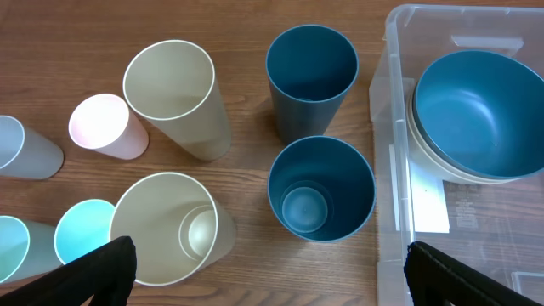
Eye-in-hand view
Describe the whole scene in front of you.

Several cups in blue, cream, pale pink and lighter blue-green shades are spread over a brown wooden surface. On the right is a clear plastic bin with a blue bowl stacked on top of lighter-coloured dishes. Dark gripper fingers show at the bottom of the view.

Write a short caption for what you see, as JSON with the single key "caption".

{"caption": "Colourful cups on a wooden surface beside a clear bin holding stacked bowls"}

Is the spot at (346, 236) nearer to the point the photo was taken from than the cream cup at (166, 229)? True or false?

True

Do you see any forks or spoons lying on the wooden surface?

No, there are no forks or spoons on the wooden surface.

